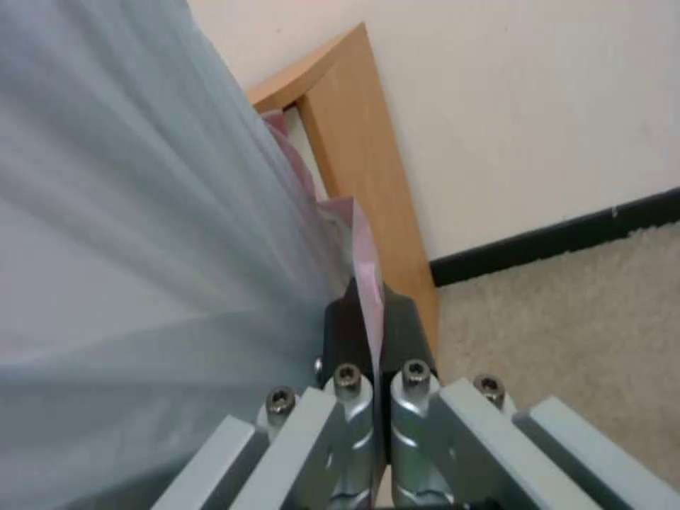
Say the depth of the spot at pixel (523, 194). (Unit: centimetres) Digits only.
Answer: 70
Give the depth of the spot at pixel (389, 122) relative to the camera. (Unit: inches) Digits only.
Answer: 25
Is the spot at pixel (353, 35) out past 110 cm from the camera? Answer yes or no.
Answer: No
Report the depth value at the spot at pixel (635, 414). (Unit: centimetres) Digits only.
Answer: 46
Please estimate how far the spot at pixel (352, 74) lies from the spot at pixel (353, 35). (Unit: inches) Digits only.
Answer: 3
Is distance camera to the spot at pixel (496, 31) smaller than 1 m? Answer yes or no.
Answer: Yes
